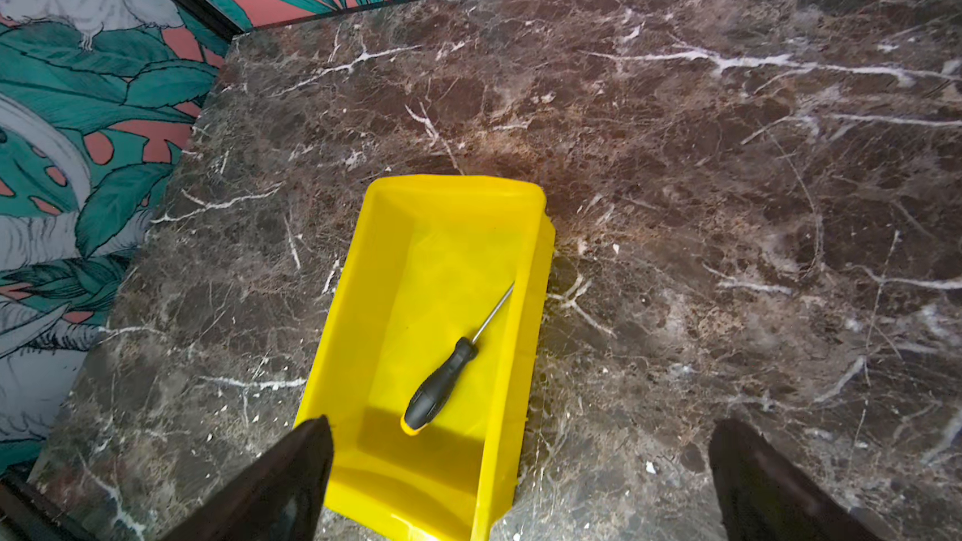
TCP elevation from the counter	9 inches.
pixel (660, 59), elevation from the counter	0 inches.
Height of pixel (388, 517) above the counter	3 inches.
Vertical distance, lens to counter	13 inches.
